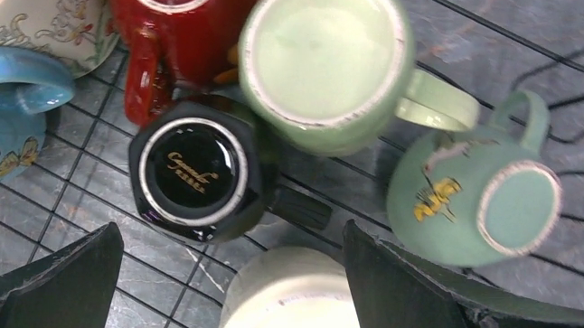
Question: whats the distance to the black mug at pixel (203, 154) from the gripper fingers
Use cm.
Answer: Around 3.9cm to the black mug at pixel (203, 154).

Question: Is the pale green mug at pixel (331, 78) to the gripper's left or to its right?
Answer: For the pale green mug at pixel (331, 78), it's right.

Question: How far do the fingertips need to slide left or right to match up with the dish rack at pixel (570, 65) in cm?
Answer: Approximately 24.0cm to the right.

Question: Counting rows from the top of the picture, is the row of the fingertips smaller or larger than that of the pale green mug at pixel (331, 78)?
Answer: The row number is larger for the fingertips.

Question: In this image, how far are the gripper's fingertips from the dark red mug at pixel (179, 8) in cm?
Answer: roughly 11.8cm

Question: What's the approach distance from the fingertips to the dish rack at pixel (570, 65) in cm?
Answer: I'd say 16.0cm.

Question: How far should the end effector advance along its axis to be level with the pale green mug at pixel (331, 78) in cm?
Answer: Around 6.8cm to go.

